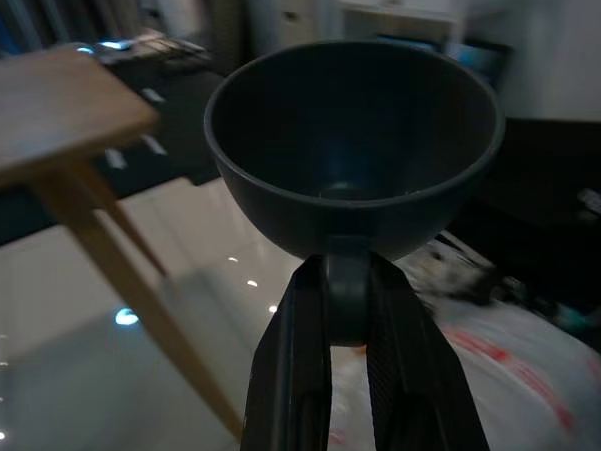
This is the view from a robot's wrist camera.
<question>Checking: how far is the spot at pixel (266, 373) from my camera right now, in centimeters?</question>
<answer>Depth: 7.2 cm.</answer>
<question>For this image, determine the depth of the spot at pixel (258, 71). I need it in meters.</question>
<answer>It's about 0.142 m away.</answer>
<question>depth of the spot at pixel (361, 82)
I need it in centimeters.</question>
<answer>About 15.3 cm.</answer>
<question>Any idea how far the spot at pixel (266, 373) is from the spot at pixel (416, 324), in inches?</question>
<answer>Best guess: 1.2 in.</answer>
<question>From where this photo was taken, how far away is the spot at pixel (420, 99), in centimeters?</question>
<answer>Looks like 14.4 cm.</answer>
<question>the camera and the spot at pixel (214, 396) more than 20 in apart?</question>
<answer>Yes</answer>
